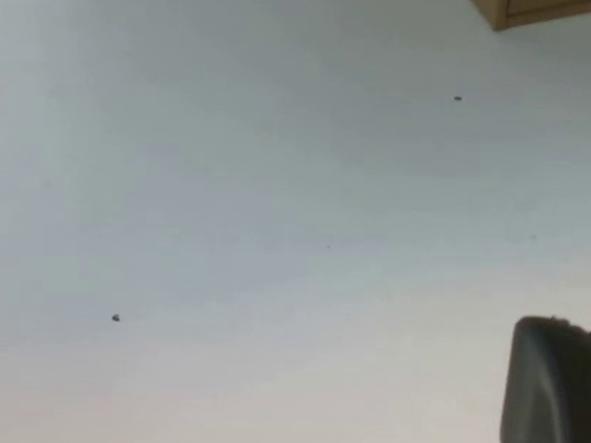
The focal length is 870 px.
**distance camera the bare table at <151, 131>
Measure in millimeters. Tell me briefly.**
Depth: 374 millimeters.

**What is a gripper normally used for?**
Grasping and holding objects.

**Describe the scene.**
A mostly empty, pale, smooth surface fills the view, with a few small dark specks on it. The corner of a brown, box-like object shows at the top right. A dark, rounded shape, probably part of the gripper, is at the lower right.

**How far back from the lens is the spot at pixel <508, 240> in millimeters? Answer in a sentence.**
I'd say 308 millimeters.

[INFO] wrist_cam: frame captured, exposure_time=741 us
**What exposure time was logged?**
The logged exposure time was 741 us.

